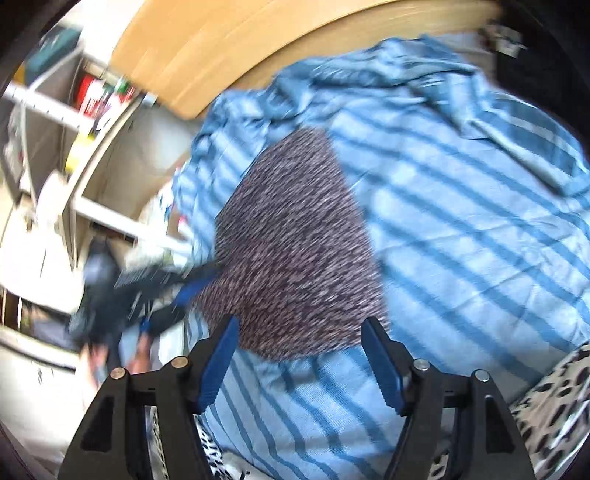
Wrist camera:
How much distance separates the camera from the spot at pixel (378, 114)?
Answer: Relative to the camera, the spot at pixel (378, 114) sits at a depth of 26 cm.
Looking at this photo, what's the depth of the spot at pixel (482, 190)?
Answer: The scene depth at the spot at pixel (482, 190) is 17 cm.
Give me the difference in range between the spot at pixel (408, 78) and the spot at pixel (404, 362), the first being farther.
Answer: Along the depth axis, the spot at pixel (408, 78) lies beyond the spot at pixel (404, 362) by 17 cm.
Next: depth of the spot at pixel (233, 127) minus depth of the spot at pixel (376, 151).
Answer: How much farther the spot at pixel (233, 127) is than the spot at pixel (376, 151) from the camera: 13 cm.
